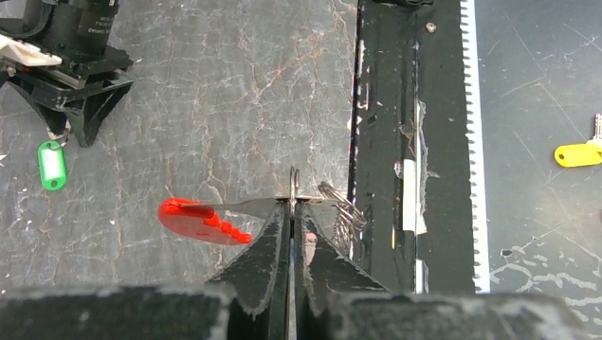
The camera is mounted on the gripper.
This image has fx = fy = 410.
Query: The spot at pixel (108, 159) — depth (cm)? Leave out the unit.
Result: 38.6
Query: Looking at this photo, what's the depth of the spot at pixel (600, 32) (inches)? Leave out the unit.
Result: 18.0
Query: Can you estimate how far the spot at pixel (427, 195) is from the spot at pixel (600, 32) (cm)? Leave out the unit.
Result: 29.0
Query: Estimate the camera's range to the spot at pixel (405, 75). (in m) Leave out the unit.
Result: 0.429
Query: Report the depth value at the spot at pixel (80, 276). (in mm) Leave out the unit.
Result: 354
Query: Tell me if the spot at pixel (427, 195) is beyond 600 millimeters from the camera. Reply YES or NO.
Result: NO
